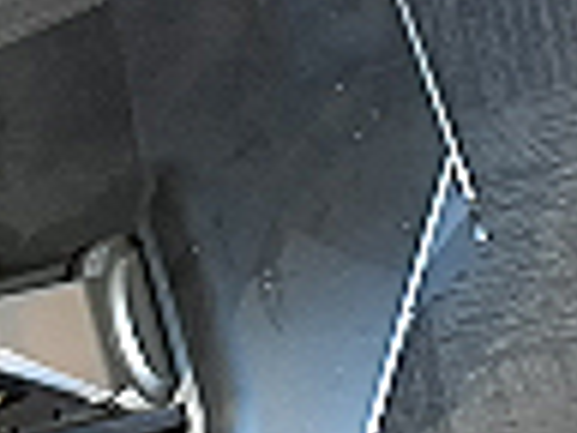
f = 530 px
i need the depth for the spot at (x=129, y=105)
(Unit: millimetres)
471

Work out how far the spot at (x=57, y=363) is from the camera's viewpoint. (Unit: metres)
0.279

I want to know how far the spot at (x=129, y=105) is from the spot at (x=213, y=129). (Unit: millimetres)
103

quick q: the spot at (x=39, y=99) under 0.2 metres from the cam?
no

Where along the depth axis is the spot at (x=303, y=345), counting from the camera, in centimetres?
38.8

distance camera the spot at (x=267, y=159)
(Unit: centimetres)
41.1

